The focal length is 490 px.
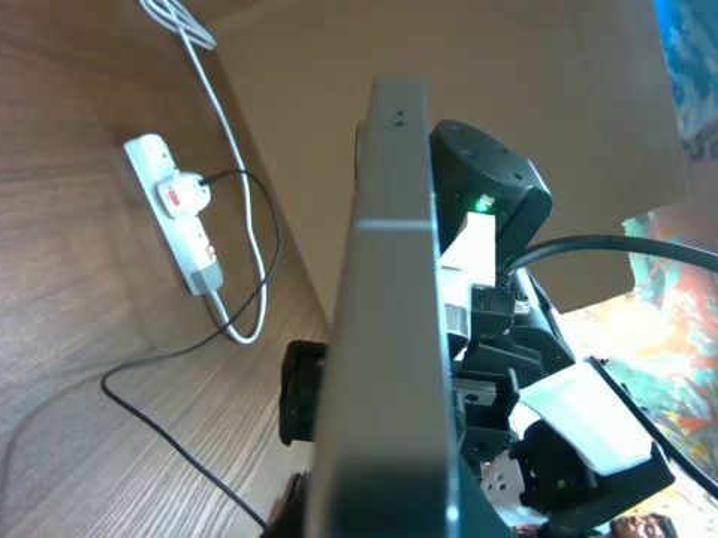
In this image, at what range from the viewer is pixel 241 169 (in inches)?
34.93

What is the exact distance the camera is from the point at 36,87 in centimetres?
49.8

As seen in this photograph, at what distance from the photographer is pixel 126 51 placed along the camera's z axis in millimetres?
661

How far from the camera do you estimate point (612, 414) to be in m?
0.350

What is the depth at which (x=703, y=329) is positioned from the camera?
8.011 feet

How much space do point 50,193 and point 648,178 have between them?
97.2cm

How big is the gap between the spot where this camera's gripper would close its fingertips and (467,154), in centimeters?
16.0

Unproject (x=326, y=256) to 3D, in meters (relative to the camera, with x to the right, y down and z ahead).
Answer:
(-0.067, -0.027, 1.055)

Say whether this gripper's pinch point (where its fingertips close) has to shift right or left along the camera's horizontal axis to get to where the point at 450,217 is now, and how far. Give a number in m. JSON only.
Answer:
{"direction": "right", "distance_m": 0.036}

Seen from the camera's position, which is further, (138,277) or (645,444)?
(138,277)

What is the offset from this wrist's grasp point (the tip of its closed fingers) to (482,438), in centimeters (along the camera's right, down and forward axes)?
(5.1, 4.5, 12.5)

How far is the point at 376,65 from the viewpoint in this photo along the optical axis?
3.000ft

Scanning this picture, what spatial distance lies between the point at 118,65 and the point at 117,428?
1.478 ft

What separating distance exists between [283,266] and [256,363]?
259 millimetres

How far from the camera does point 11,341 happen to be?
0.392 m

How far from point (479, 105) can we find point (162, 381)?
0.722m

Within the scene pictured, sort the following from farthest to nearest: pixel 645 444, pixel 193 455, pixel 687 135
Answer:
pixel 687 135, pixel 193 455, pixel 645 444

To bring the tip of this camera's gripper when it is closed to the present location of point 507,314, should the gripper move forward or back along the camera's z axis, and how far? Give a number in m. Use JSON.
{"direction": "forward", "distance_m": 0.069}

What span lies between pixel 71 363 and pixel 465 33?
80.8cm

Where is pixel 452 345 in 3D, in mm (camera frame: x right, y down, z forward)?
(31, 26, 159)

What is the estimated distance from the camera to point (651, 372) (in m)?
2.560

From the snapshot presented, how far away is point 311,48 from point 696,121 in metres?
2.264

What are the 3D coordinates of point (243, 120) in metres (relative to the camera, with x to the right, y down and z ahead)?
(-0.225, -0.292, 0.971)

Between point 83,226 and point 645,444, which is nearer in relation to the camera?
point 645,444

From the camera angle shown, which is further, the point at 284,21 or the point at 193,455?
the point at 284,21

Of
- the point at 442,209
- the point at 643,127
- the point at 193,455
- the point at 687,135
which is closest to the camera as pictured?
the point at 442,209

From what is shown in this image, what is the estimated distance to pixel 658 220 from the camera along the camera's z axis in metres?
2.440
